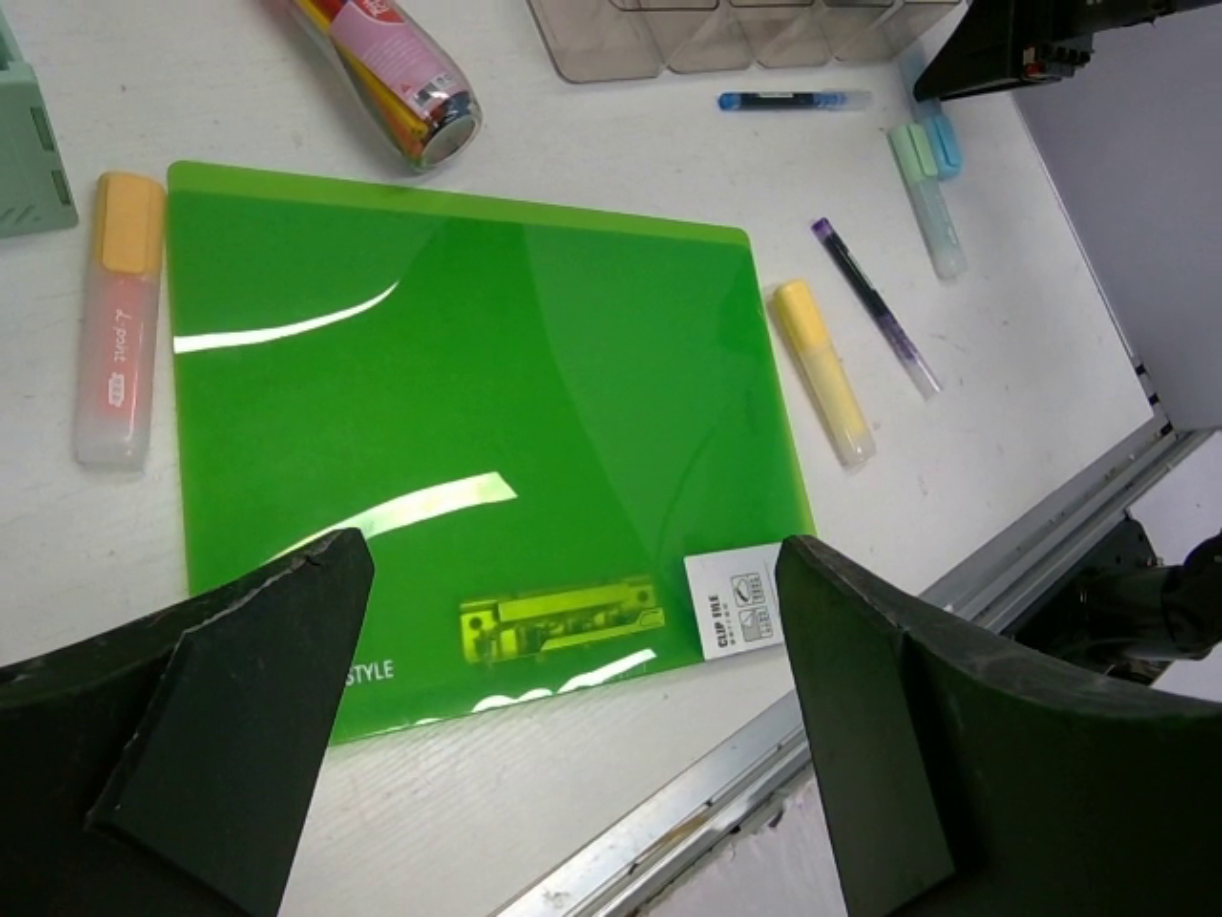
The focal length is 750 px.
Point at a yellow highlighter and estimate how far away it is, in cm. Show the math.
Location: (825, 373)
Edges: (786, 283), (861, 461)
Size in pixels = √((861 − 786)² + (461 − 283)²) = 193 px
Physical size ≈ 11.7 cm
Distance from the camera = focal length × physical size / size in pixels = 750 × 11.7 / 193 = 45.5 cm
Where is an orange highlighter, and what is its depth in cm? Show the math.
Location: (119, 316)
Edges: (108, 468), (131, 172)
Size in pixels = √((131 − 108)² + (468 − 172)²) = 297 px
Physical size ≈ 11.7 cm
Distance from the camera = focal length × physical size / size in pixels = 750 × 11.7 / 297 = 29.5 cm
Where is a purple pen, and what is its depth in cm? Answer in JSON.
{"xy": [875, 306], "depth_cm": 49.7}
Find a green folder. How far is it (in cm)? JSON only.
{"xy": [478, 383], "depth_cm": 35.8}
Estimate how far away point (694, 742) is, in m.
0.374
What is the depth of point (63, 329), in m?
0.284
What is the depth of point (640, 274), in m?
0.417
